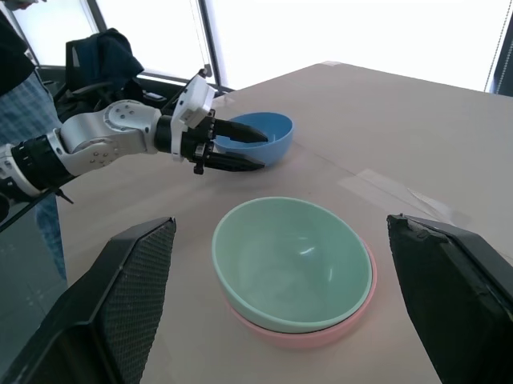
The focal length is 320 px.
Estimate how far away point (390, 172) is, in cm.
44.4
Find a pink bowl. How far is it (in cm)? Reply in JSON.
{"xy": [317, 339], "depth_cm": 23.9}
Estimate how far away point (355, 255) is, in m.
0.276
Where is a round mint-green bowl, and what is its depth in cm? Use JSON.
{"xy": [292, 267], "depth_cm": 30.6}
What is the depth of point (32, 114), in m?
0.848
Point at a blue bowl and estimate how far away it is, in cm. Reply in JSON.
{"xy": [275, 126], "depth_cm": 53.6}
